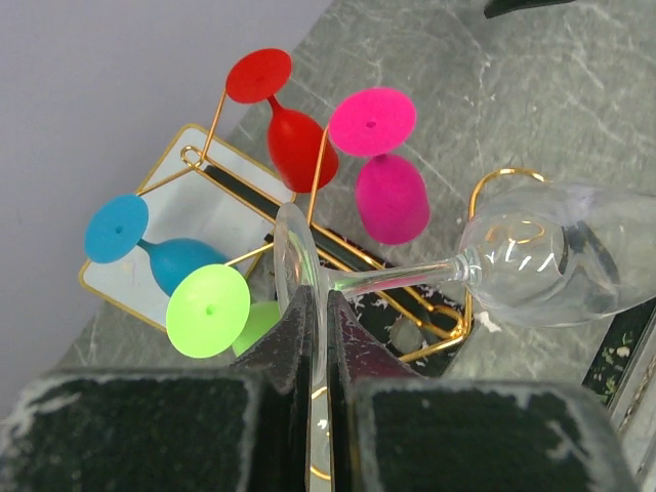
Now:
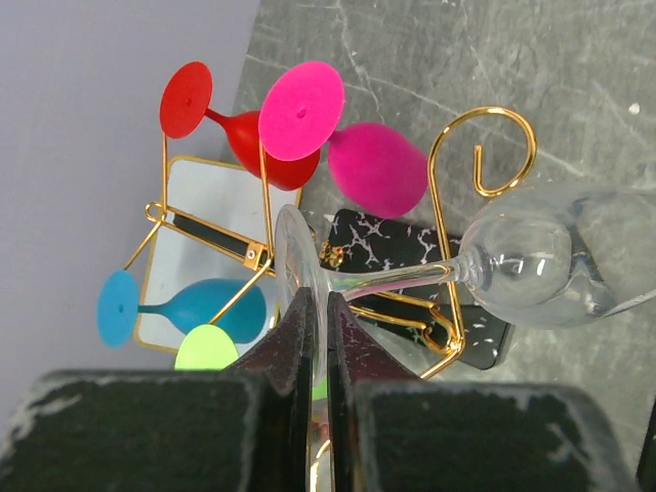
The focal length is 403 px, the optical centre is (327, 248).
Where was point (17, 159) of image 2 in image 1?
[45, 58]
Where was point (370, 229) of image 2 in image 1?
hidden
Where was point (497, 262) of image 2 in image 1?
moved
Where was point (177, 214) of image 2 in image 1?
[213, 165]
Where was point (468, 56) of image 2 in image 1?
[472, 146]
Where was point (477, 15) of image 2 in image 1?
[488, 119]
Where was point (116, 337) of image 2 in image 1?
[105, 255]
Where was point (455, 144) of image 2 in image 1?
[442, 209]
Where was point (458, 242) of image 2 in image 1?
[423, 289]
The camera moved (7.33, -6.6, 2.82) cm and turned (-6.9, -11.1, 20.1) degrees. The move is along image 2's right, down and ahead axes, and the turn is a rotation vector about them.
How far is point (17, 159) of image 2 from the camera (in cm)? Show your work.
Same point in image 1: (45, 58)
Lens distortion: small
Without the rotation = (45, 58) rotated by (6.9, 11.1, -20.1) degrees = (87, 114)
Parallax in x = 87 - 17 = 70 px
Pixels from centre = 87 - 327 = -240 px
Depth = (focal length * move right - pixels from centre * move ahead) / parallax = (403 * 7.33 - (-240) * 2.82) / 70 = (2953.99 - (-676.8)) / 70 = 3630.79 / 70 = 51.9 cm
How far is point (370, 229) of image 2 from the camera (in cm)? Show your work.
Same point in image 1: hidden, so can't triangulate
Depth: about 54.8 cm
